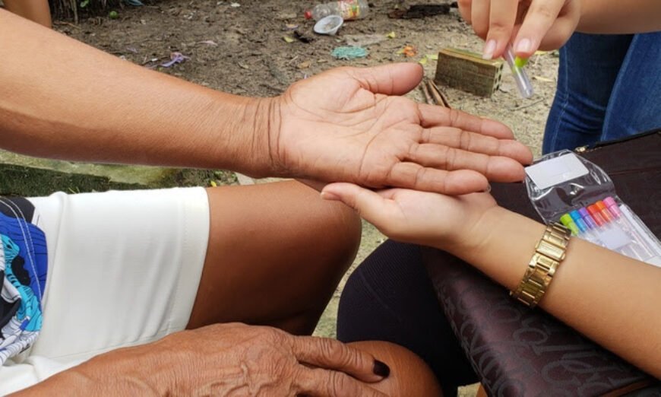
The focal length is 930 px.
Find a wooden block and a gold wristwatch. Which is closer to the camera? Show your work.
Wooden block: pixel (468, 71), depth ≈ 151.2 cm
Gold wristwatch: pixel (542, 265), depth ≈ 59.8 cm
Compare the depths: 59.8 < 151.2
Closer to the camera: gold wristwatch
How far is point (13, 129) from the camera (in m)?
0.68
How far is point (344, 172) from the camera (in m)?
0.71
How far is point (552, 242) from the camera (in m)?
0.60
